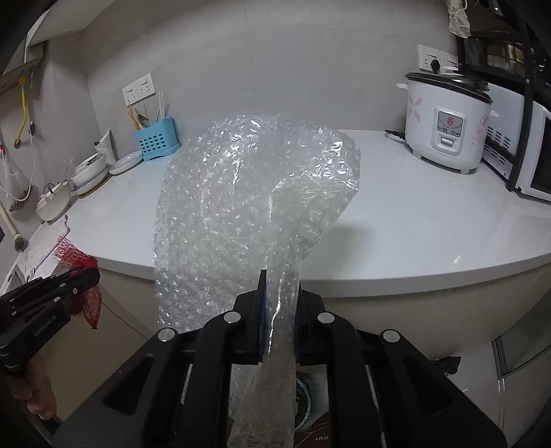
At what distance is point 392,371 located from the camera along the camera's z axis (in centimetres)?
4.5

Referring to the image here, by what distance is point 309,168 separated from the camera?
5.97 inches

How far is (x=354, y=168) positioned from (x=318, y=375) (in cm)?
93.8

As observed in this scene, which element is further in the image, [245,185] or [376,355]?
[245,185]

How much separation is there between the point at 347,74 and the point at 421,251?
541mm

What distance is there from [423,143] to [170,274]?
0.524 meters

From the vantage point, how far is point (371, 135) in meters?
0.556

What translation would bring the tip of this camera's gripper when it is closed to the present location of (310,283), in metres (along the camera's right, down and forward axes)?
(0.031, 0.027, 0.094)

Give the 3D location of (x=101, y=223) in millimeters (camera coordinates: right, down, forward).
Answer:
(-436, -3, 379)

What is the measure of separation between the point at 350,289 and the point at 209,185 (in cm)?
18.2

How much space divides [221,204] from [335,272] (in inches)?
5.60

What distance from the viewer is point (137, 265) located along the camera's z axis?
26.5 centimetres

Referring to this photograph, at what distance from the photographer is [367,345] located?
0.210 ft

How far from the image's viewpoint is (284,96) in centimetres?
56.3

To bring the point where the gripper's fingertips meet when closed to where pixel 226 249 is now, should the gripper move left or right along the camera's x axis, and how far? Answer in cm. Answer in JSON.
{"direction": "left", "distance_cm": 3.8}

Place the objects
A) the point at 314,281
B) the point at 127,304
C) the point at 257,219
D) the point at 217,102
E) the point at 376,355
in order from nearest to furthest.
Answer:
the point at 376,355 < the point at 257,219 < the point at 314,281 < the point at 127,304 < the point at 217,102

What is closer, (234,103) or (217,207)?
(217,207)

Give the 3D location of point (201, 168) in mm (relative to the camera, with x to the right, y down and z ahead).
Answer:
(-67, -48, 168)

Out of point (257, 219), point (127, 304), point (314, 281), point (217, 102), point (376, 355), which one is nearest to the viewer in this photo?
point (376, 355)

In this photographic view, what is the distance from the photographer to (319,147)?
0.151m

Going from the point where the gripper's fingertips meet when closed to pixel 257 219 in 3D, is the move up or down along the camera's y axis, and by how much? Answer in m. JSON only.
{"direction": "up", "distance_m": 0.040}

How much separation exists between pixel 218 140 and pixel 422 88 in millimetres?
443

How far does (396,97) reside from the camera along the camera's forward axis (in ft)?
1.635

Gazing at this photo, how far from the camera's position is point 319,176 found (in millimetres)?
150

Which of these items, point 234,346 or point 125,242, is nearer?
point 234,346

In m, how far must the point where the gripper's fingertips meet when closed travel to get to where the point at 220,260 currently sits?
0.044

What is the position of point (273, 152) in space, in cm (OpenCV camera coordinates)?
(-0.6, -5.5, 15.7)
